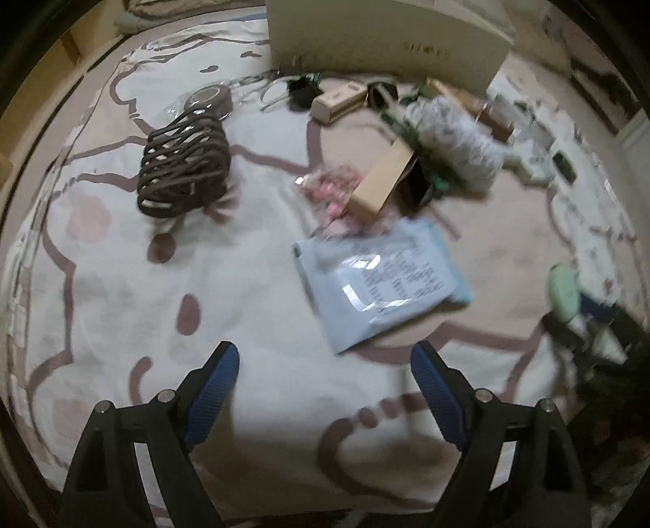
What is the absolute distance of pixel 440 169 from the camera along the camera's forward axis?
0.469ft

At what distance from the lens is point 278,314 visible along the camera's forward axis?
11.7 centimetres

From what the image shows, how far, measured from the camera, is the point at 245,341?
11.2cm

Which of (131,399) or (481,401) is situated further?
(131,399)

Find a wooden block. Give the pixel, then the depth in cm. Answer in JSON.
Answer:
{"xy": [382, 182], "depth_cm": 12.9}

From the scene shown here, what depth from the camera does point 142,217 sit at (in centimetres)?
12.1

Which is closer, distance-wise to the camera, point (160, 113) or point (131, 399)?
point (131, 399)

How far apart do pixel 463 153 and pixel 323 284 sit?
0.119m

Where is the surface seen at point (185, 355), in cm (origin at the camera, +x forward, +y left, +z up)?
(10.4, 6.4, -3.8)

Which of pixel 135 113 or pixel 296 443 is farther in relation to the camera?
pixel 135 113

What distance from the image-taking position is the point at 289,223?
0.130 m

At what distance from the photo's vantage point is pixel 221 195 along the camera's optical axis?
13.3cm

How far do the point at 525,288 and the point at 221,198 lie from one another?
19.6cm

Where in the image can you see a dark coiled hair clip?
(183,166)

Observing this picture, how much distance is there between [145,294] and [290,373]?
3.34 inches

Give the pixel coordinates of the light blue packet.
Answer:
[377,280]

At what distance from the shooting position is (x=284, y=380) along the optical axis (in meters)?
0.107

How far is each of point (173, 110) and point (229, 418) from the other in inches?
9.04

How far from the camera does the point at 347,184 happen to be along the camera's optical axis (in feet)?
0.449

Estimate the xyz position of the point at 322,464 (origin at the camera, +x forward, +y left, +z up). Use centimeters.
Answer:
(9.3, -0.1, -8.8)
